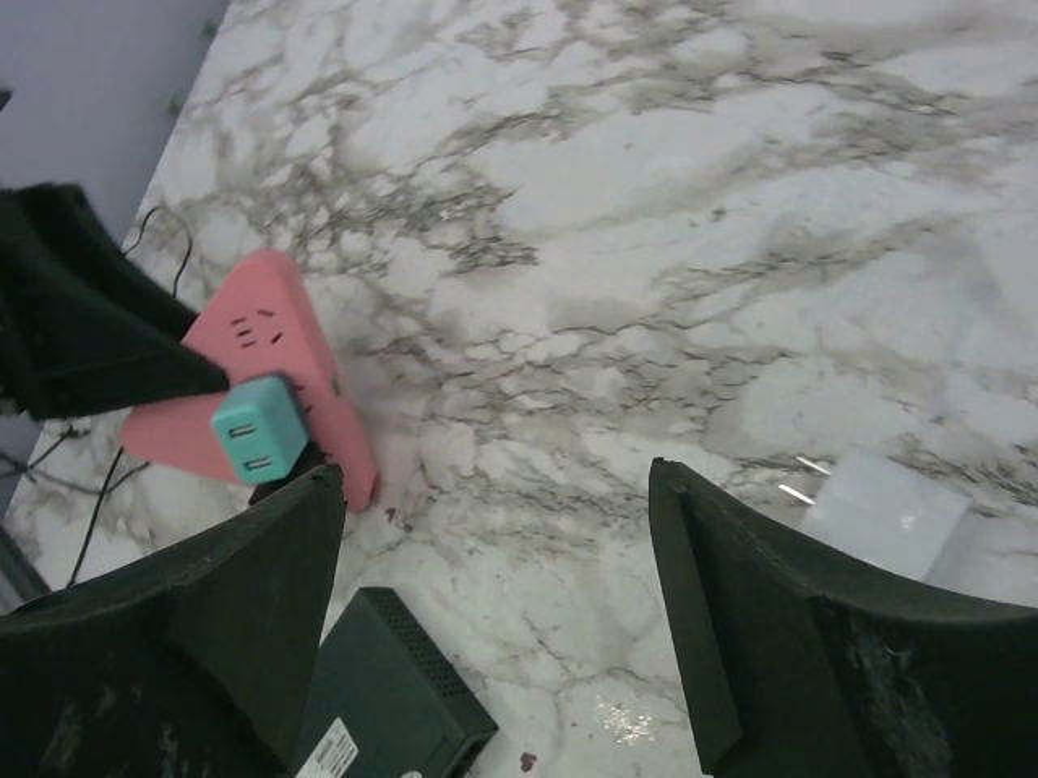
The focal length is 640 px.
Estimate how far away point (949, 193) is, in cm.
26.0
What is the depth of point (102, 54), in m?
0.68
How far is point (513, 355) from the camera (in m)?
0.36
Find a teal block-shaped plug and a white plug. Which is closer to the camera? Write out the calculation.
Teal block-shaped plug: at (261, 430), depth ~ 28.9 cm
White plug: at (878, 511), depth ~ 22.0 cm
Compare the depths: 22.0 < 28.9
Closer: white plug
